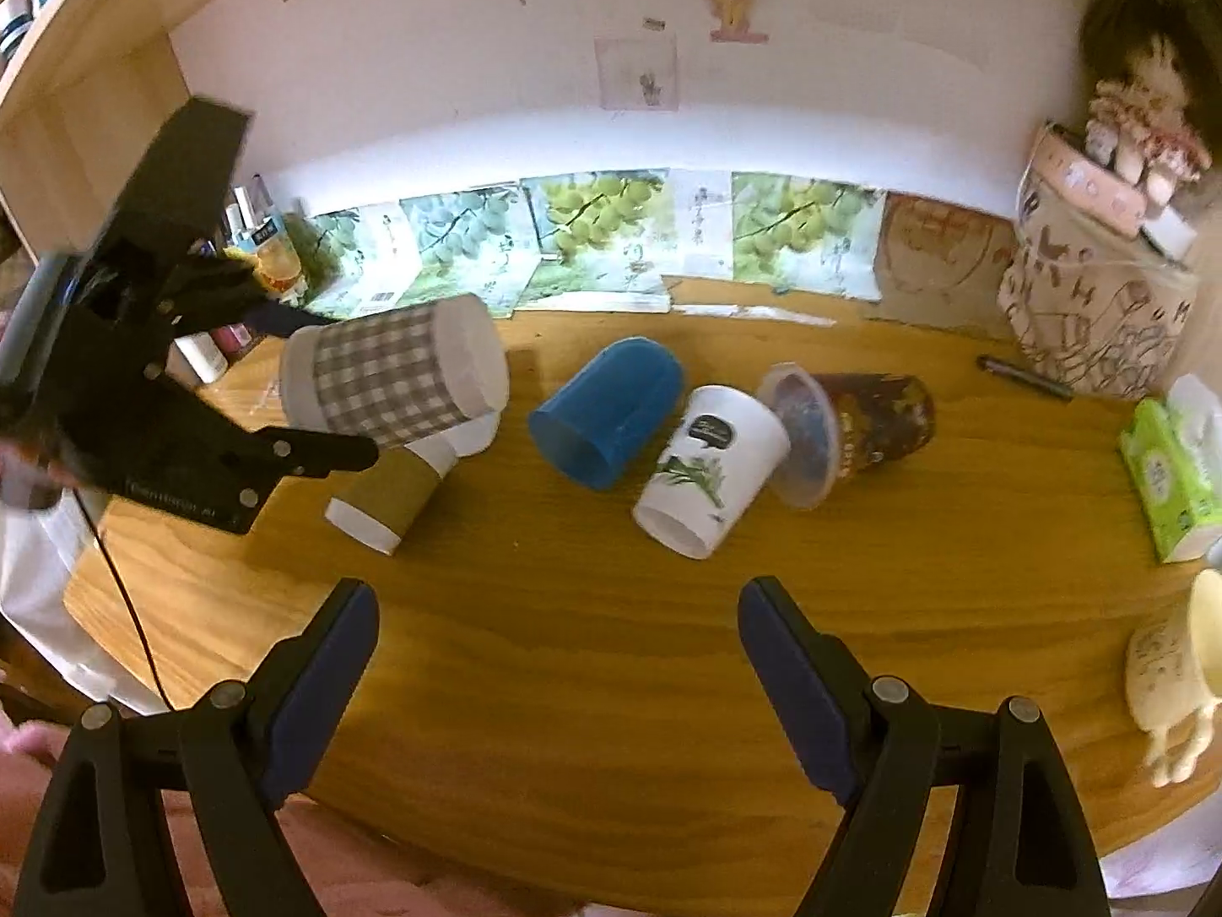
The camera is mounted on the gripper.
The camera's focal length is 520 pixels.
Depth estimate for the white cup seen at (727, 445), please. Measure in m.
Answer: About 0.279 m
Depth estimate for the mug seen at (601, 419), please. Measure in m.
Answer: About 0.321 m
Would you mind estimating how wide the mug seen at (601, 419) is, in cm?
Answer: About 6.3 cm
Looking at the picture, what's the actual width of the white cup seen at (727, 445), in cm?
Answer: About 5.8 cm
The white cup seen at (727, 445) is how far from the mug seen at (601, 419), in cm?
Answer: About 8.1 cm
